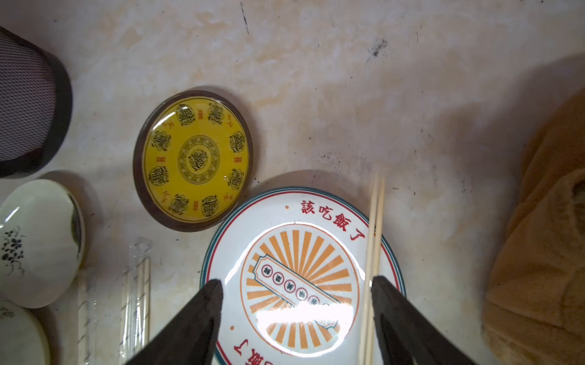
[request] How far is pixel column 384, row 228 from me, looking through this camera?
A. 46.6 cm
B. 21.3 cm
C. 9.7 cm
[reply] B. 21.3 cm
[request] Quick one: pixel column 328, row 46 or pixel column 475, row 283, which is farther out from the camera?
A. pixel column 328, row 46
B. pixel column 475, row 283
[reply] A. pixel column 328, row 46
[request] Is it the case that pixel column 473, row 167 is closer to the camera than pixel column 65, row 312?
A. No
B. Yes
[reply] B. Yes
[request] From pixel column 117, row 282, how far is pixel column 473, row 167?
A. 92.5 cm
B. 9.4 cm
C. 20.1 cm
D. 43.2 cm
[reply] D. 43.2 cm
[request] What's the range from the camera to pixel column 127, row 106?
A. 83.5 cm
B. 16.5 cm
C. 48.6 cm
D. 28.3 cm
[reply] D. 28.3 cm
[request] How far does the camera sit from pixel column 117, row 282?
A. 45.6 cm
B. 26.1 cm
C. 8.6 cm
D. 15.0 cm
[reply] B. 26.1 cm
